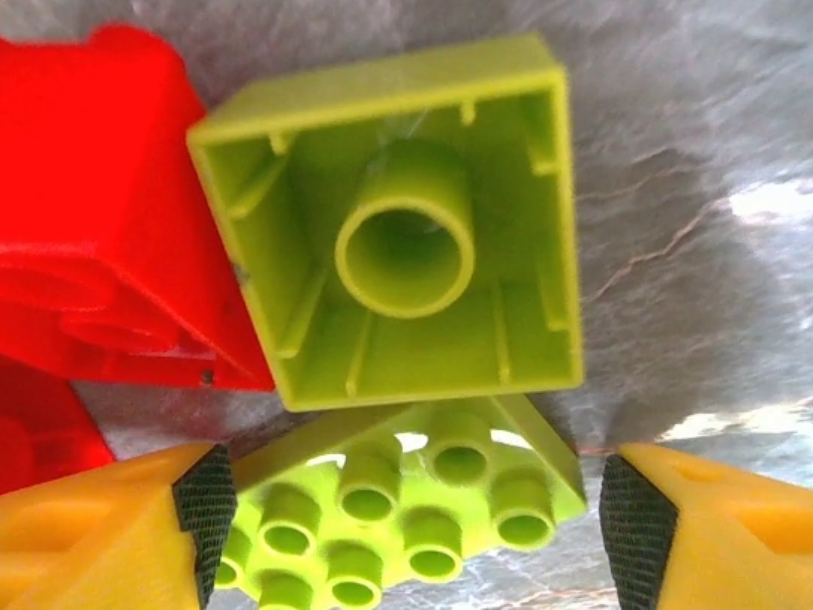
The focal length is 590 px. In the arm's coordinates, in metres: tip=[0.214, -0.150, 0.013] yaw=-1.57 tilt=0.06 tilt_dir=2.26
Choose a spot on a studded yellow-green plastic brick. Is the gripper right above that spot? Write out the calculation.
Studded yellow-green plastic brick: at (400, 498)
Where the gripper would land: (414, 469)
Gap right in the picture ≈ -0.002 m
Gap up in the picture ≈ 0.000 m
Picture right, in the arm's axes = (cos(yaw), sin(yaw)) = (cos(-1.57), sin(-1.57)) = (0.001, -1.000)
Picture up, in the arm's axes = (-sin(yaw), cos(yaw)) = (1.000, 0.001)
Move = gap right · picture right + gap up · picture up = -0.002 · (0.001, -1.000) + 0.000 · (1.000, 0.001) = (0.000, 0.002) m
New position = tip + move = (0.214, -0.150) + (0.000, 0.002) = (0.214, -0.148) m
Length of the move = √(0.000² + 0.002²) = 0.002 m
Lined up (within 0.02 m)? 0.002 < 0.02, so yes
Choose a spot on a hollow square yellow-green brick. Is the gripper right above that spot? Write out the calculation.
Hollow square yellow-green brick: at (400, 236)
Where the gripper would land: (414, 469)
Gap right in the picture ≈ -0.001 m
Gap up in the picture ≈ 0.045 m
Picture right, in the arm's axes = (cos(yaw), sin(yaw)) = (cos(-1.57), sin(-1.57)) = (0.001, -1.000)
Picture up, in the arm's axes = (-sin(yaw), cos(yaw)) = (1.000, 0.001)
Move = gap right · picture right + gap up · picture up = -0.001 · (0.001, -1.000) + 0.045 · (1.000, 0.001) = (0.045, 0.001) m
New position = tip + move = (0.214, -0.150) + (0.045, 0.001) = (0.259, -0.149) m
Length of the move = √(0.045² + 0.001²) = 0.045 m
Lined up (within 0.02 m)? 0.045 ≥ 0.02, so no
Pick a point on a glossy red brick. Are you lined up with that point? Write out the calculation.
Glossy red brick: at (71, 221)
Where the gripper would land: (414, 469)
Gap right in the picture ≈ -0.023 m
Gap up in the picture ≈ 0.057 m
Picture right, in the arm's axes = (cos(yaw), sin(yaw)) = (cos(-1.57), sin(-1.57)) = (0.001, -1.000)
Picture up, in the arm's axes = (-sin(yaw), cos(yaw)) = (1.000, 0.001)
Move = gap right · picture right + gap up · picture up = -0.023 · (0.001, -1.000) + 0.057 · (1.000, 0.001) = (0.057, 0.023) m
New position = tip + move = (0.214, -0.150) + (0.057, 0.023) = (0.271, -0.127) m
Length of the move = √(0.057² + 0.023²) = 0.061 m
Lined up (within 0.02 m)? 0.061 ≥ 0.02, so no
